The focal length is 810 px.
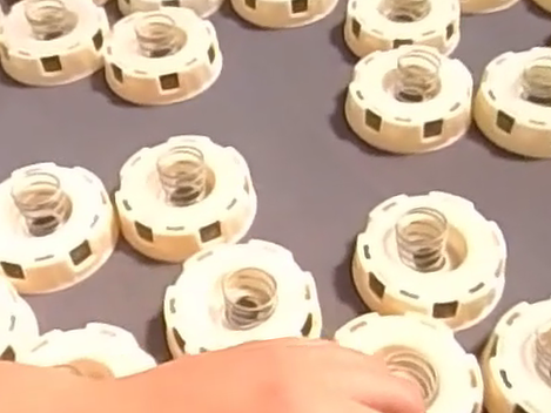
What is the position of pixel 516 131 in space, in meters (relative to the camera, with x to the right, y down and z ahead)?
(0.125, -0.039, 0.416)

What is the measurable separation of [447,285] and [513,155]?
110mm

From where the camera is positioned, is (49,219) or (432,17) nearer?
(49,219)

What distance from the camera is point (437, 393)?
30.7 centimetres

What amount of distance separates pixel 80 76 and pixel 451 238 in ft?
0.807

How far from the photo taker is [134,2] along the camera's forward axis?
0.511 m

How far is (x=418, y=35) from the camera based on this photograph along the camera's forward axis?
1.516 ft

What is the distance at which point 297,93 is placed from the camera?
462 mm

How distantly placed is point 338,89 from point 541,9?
5.64 inches

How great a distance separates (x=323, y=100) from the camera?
0.456 m

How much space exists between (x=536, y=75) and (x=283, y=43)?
0.156 m

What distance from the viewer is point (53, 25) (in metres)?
0.486

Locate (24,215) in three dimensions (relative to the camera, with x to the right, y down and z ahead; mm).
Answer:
(-122, 4, 391)

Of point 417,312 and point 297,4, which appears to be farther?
point 297,4

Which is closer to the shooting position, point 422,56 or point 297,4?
point 422,56

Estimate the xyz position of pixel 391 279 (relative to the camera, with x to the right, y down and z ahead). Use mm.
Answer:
(51, 32, 351)

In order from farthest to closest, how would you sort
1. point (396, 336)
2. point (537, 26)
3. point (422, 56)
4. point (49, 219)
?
point (537, 26), point (422, 56), point (49, 219), point (396, 336)

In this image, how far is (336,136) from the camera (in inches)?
17.23

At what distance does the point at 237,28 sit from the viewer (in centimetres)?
51.2

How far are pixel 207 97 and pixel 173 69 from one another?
0.025 m

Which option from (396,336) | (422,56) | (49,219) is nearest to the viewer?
(396,336)

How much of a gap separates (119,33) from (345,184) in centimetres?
17.1

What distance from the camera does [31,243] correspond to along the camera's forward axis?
1.236 ft
